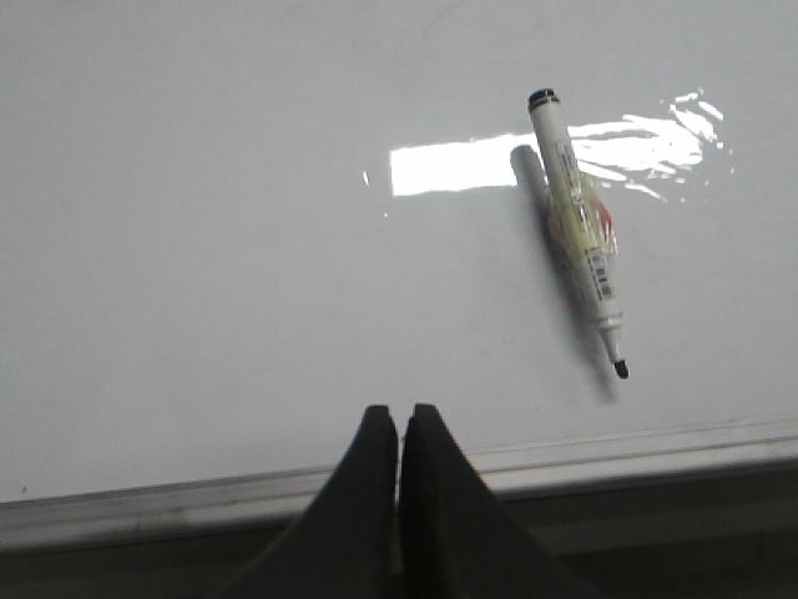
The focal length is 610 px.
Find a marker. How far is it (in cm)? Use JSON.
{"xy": [580, 221], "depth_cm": 28.8}
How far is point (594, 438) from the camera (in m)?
0.277
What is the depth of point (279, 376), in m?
0.284
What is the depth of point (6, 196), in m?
0.311
